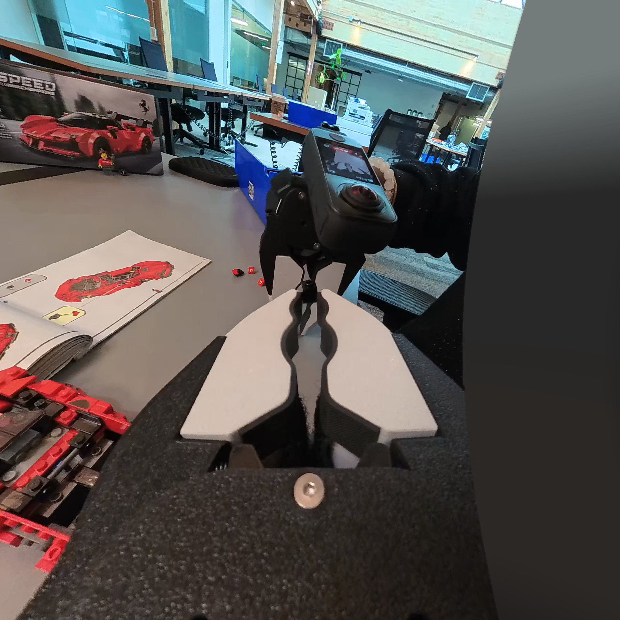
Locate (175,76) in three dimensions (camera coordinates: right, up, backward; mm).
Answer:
(-1483, 2583, -2876)

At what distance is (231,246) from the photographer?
1.341ft

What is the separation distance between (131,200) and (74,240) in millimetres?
167

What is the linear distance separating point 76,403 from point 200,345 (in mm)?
100

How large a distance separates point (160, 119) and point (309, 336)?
358.6cm

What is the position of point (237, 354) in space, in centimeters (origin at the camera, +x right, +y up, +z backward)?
(-2.4, -1.5, -8.7)

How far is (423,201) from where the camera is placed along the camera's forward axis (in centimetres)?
29.4

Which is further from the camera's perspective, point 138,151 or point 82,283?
point 138,151

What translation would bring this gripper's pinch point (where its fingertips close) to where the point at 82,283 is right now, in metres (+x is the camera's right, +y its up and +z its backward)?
(-0.240, 0.020, -0.130)

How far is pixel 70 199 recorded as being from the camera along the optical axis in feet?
1.336

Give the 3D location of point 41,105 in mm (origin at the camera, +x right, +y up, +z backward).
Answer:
(-451, 345, -438)

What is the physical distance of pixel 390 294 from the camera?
476 millimetres

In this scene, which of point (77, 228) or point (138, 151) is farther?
point (138, 151)

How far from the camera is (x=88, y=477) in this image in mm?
147

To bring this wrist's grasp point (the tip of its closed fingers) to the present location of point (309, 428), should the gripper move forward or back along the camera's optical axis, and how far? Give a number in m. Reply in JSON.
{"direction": "forward", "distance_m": 0.063}

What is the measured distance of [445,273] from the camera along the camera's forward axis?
2308mm

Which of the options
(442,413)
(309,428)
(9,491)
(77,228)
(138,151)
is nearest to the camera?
(442,413)

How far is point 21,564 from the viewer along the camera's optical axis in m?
0.123

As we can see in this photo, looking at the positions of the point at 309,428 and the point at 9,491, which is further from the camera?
the point at 309,428

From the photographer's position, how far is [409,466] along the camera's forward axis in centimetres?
5.7

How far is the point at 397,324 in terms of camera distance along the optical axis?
49.1 centimetres

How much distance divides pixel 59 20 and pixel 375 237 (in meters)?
6.232

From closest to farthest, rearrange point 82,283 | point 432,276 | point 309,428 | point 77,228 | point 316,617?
point 316,617 → point 309,428 → point 82,283 → point 77,228 → point 432,276

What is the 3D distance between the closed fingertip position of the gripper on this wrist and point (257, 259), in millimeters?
272

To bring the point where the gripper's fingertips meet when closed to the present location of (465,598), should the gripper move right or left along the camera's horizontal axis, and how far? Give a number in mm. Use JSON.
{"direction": "right", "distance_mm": 23}

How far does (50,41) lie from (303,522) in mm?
6458

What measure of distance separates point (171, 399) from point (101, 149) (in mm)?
659
